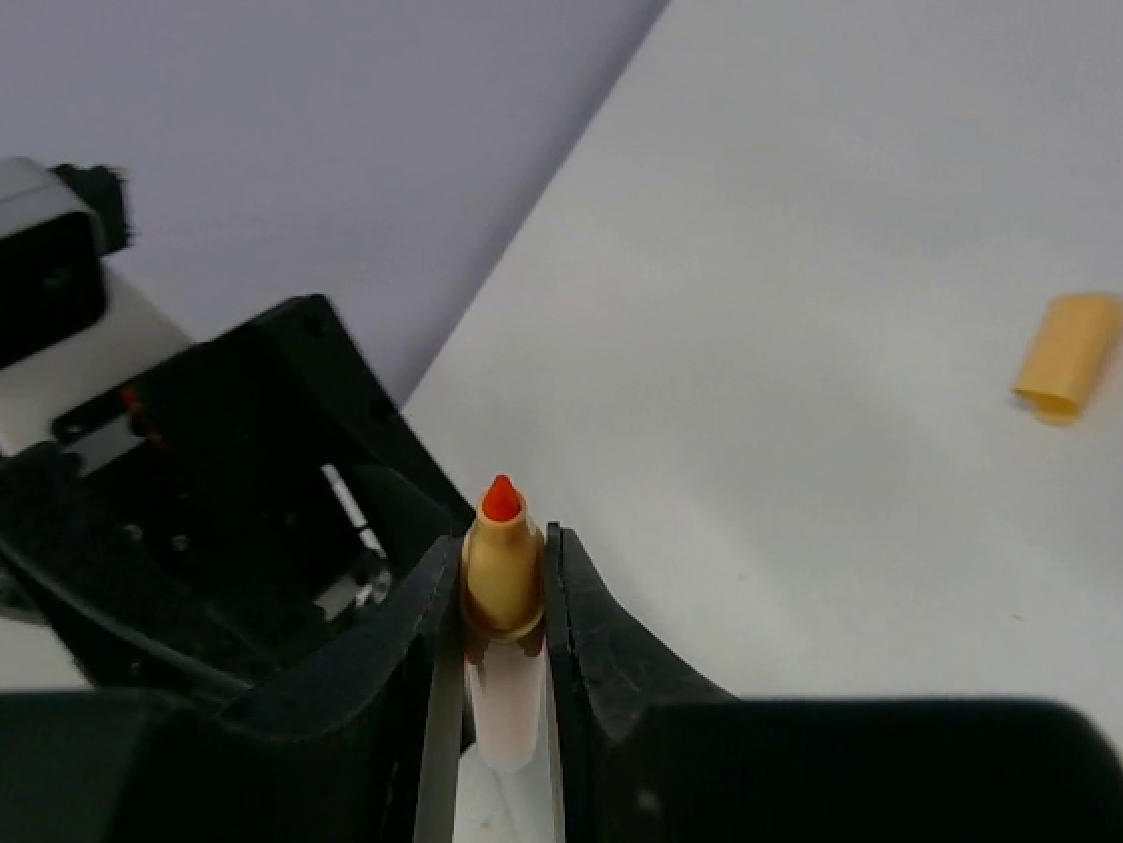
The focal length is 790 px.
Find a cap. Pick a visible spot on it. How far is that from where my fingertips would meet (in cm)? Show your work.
Where the fingertips would meet: at (508, 546), depth ≈ 14.9 cm
Cap: at (1067, 353), depth ≈ 27.5 cm
Forward = object depth - fingertip depth = 27.5 - 14.9 = 12.6 cm
Right of the fingertips ≈ 19.2 cm
Down from the fingertips ≈ -5.1 cm
Total distance = √(forward² + right² + down²) = √(12.6² + 19.2² + (-5.1)²) = 23.5 cm
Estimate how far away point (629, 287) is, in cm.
53.7
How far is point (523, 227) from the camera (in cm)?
70.7
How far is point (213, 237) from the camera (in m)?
0.642
